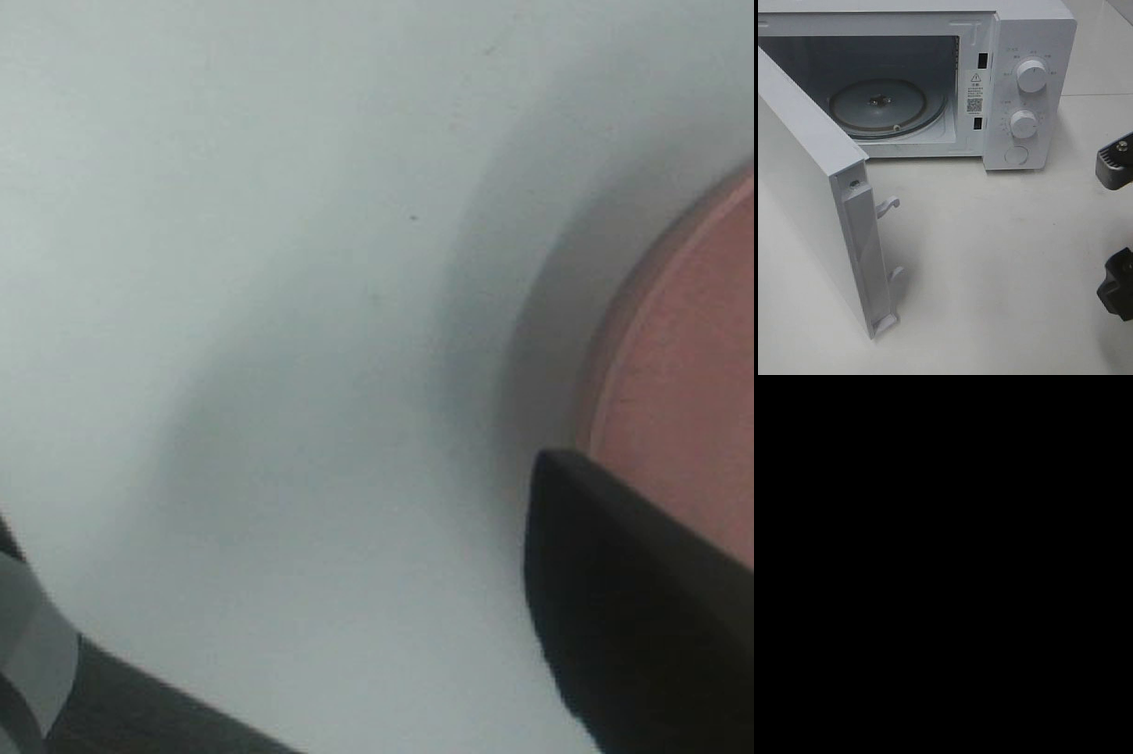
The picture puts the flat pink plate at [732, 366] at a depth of 25 cm.
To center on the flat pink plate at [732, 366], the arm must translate right.
